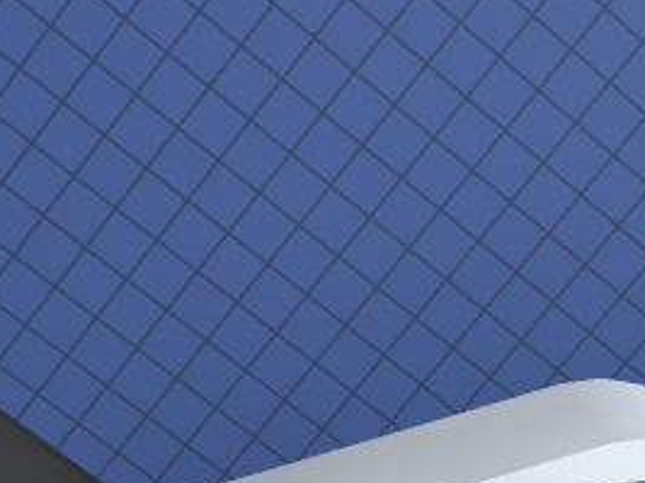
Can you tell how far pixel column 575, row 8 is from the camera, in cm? 18.6 centimeters
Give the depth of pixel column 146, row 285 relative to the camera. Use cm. 19.1 centimeters
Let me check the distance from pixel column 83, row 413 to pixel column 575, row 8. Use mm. 109 millimeters
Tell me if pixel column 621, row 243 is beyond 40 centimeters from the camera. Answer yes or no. no
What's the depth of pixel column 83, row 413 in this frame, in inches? 7.6 inches
